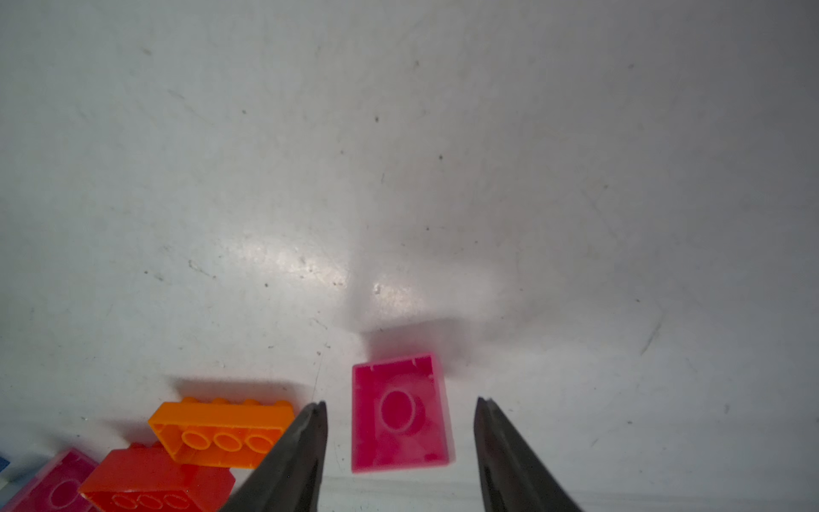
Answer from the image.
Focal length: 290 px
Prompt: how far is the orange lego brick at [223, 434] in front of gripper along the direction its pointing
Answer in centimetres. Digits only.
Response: 2.0

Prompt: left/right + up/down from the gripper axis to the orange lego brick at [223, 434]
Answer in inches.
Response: left: 3.2 and down: 1.5

